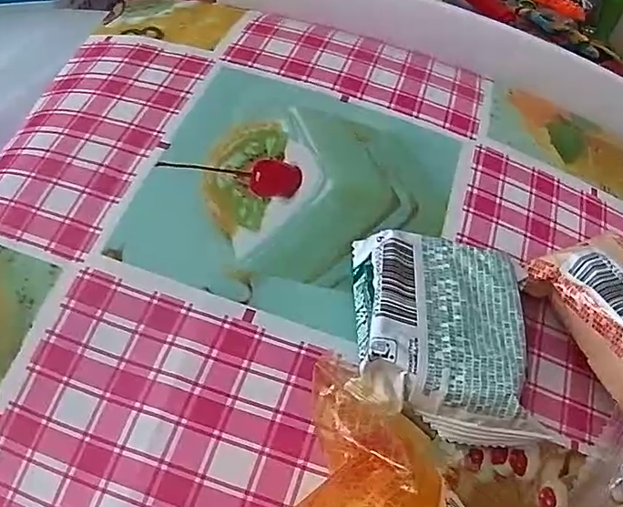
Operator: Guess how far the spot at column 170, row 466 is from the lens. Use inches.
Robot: The depth is 5.9 in.
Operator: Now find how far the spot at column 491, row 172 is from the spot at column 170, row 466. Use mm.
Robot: The distance is about 179 mm.
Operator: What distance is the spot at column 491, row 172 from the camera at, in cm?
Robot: 23.9 cm or so.
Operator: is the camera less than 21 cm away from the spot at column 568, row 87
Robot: no
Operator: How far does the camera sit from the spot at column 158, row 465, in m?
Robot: 0.148 m or so.
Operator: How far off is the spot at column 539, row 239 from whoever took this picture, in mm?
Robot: I'd say 224 mm.
